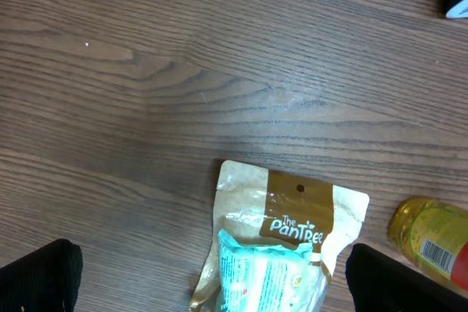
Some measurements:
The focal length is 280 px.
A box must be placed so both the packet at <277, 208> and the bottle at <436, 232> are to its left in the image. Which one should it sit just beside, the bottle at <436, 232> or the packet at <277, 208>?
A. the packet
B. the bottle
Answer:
B
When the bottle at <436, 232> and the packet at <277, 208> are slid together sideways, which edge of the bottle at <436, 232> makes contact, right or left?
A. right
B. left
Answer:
B
